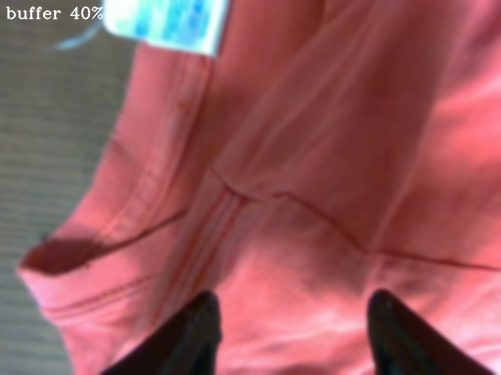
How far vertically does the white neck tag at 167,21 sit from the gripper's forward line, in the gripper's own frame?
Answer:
Jog 7.3 centimetres up.
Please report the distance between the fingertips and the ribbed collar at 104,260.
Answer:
That's about 6.3 centimetres.
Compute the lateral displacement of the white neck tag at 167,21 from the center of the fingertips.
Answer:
Close to 3.7 centimetres to the left.
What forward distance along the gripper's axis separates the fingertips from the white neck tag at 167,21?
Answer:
Still 3.9 centimetres.
